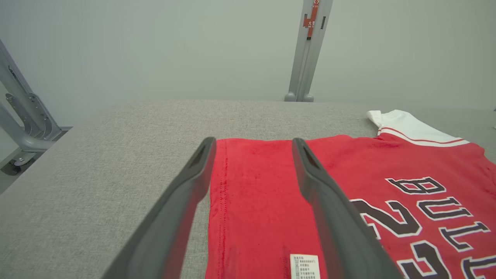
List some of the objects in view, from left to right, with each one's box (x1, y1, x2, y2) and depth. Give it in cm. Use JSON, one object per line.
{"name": "red basketball jersey", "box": [206, 110, 496, 279], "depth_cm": 22.4}
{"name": "grey metal stand", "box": [284, 0, 332, 102], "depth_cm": 56.9}

